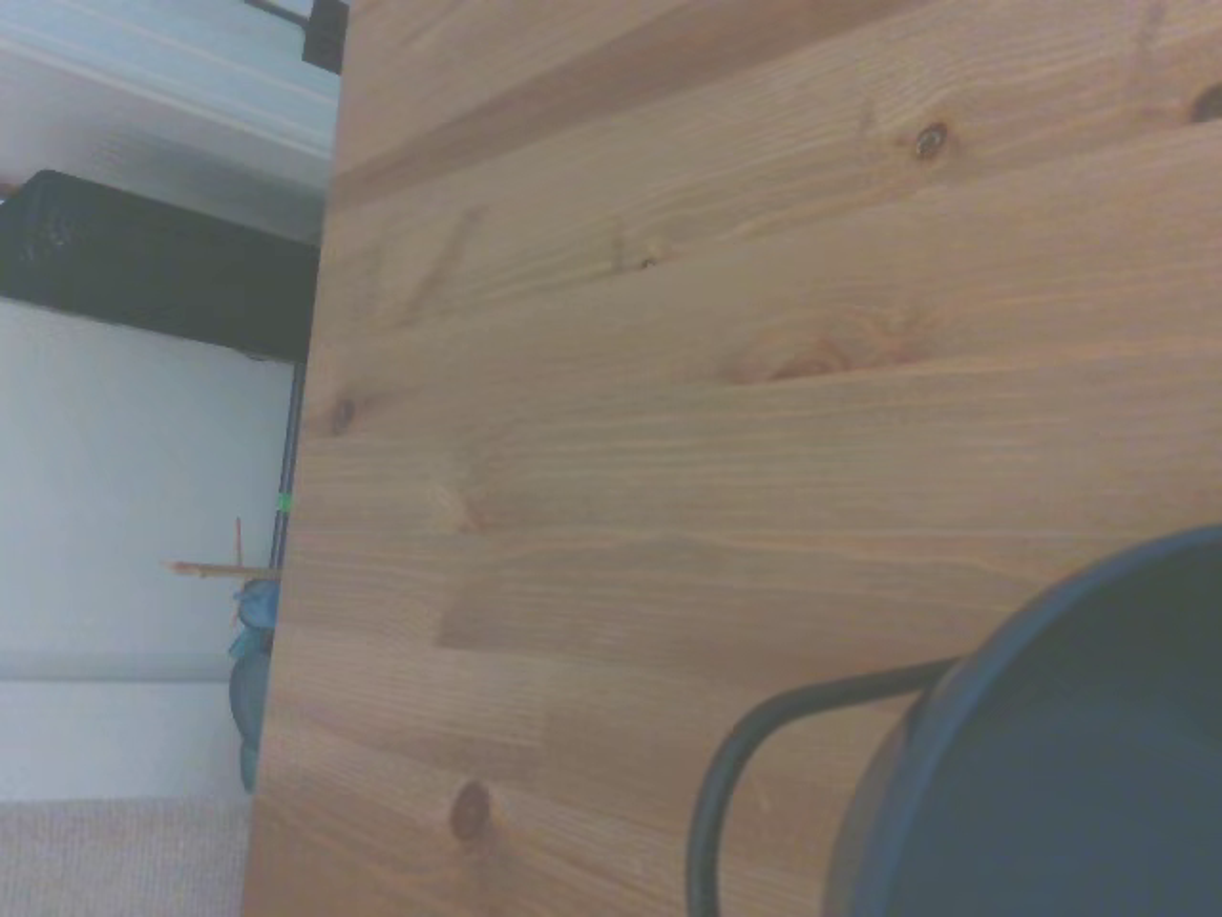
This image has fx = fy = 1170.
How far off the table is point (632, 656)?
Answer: 0.000 metres.
